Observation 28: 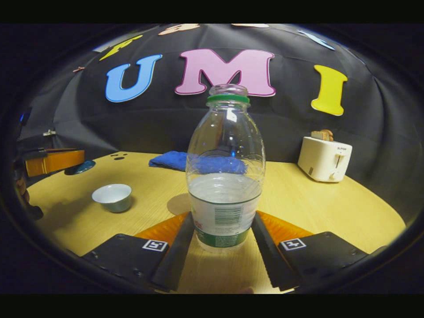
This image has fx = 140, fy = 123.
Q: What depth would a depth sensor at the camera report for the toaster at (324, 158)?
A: 33.2 cm.
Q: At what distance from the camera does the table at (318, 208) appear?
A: 22.1 cm.
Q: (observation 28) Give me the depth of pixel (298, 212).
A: 21.8 cm.
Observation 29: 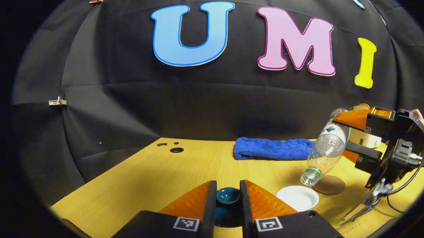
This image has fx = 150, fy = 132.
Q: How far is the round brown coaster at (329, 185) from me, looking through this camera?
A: 23.1 cm.
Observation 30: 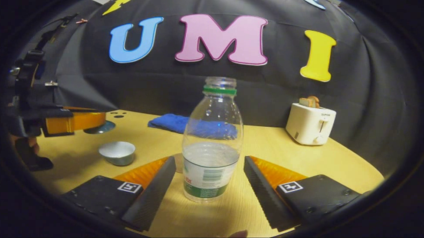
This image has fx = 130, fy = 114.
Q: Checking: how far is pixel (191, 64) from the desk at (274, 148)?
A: 49.2 cm.
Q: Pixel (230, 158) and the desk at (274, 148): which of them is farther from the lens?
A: The desk at (274, 148).
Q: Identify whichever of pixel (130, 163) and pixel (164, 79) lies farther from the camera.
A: Pixel (164, 79).
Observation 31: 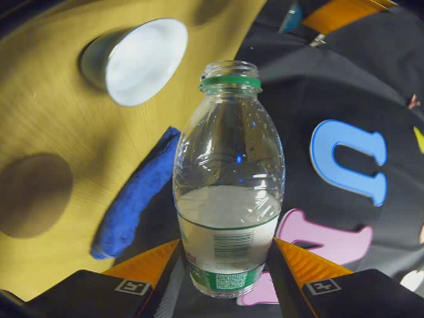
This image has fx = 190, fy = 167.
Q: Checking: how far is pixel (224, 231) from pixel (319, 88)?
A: 69.1 cm.
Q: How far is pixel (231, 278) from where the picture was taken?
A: 10.2 cm.
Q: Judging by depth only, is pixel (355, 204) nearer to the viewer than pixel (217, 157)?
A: Nope.
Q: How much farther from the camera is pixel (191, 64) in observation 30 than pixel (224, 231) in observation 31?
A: 41.3 cm.
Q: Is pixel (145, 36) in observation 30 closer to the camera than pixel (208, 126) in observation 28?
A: Nope.
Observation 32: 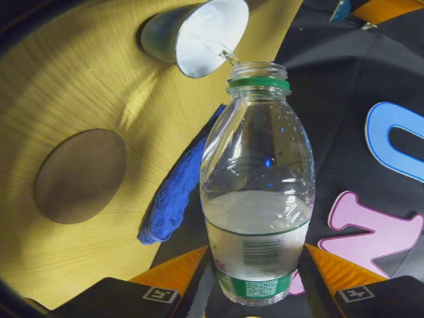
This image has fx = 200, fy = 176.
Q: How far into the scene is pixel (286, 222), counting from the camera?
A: 8.8 cm.
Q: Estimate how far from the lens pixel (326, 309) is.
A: 4.6 cm.
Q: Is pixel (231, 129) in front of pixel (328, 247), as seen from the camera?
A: Yep.
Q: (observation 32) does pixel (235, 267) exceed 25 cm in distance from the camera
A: Nope.
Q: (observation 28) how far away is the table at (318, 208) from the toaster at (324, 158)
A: 22.0 cm.
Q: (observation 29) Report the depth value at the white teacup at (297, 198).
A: 20.9 cm.
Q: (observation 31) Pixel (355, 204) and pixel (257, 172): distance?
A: 50.7 cm.
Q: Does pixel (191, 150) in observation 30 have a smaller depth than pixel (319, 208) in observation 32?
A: Yep.
